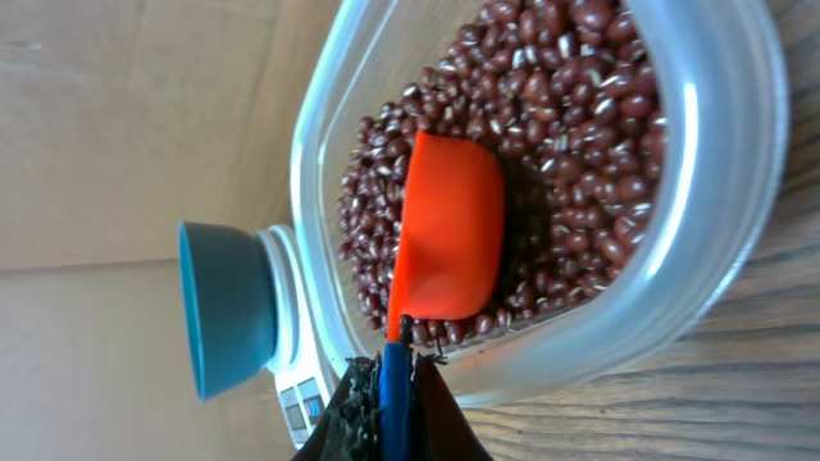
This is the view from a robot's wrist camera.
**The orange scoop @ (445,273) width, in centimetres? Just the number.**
3.0

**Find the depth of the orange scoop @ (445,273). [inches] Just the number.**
4.7

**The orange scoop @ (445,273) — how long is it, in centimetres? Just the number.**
5.5

